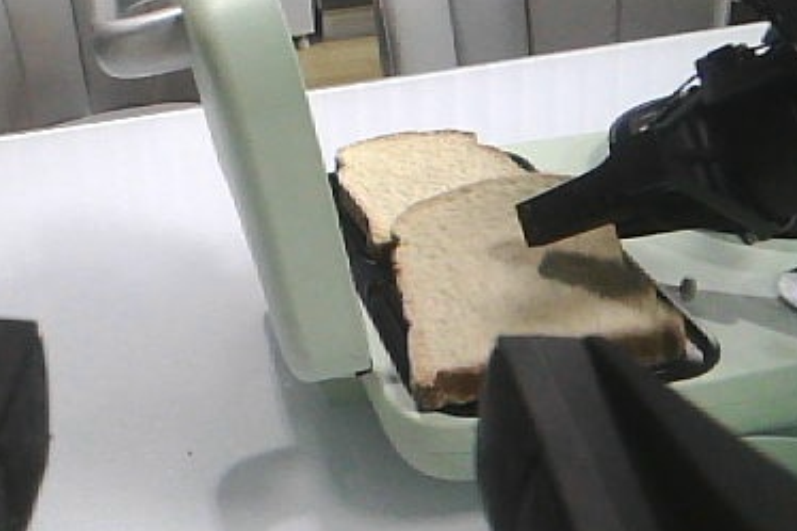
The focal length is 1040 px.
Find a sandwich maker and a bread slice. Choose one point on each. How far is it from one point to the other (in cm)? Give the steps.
Sandwich maker: at (791, 367), depth ≈ 43.5 cm
Bread slice: at (474, 286), depth ≈ 46.9 cm
Difference in the image plane ≈ 12.7 cm
Depth difference = 46.9 − 43.5 = 3.4 cm
Distance = √(difference in the image plane² + depth difference²) = √(12.7² + 3.4²) = 13.1 cm
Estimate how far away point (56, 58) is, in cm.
176.1
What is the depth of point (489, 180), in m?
0.545
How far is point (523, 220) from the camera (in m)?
0.458
